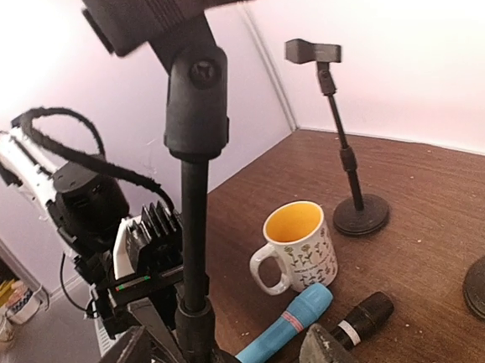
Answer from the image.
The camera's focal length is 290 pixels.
If this photo were rotated 180 degrees, which would then sit nearer the top edge, the light blue microphone or the cream mug?

the light blue microphone

Reading the picture as a north-up map, is the cream mug further south than the light blue microphone?

no

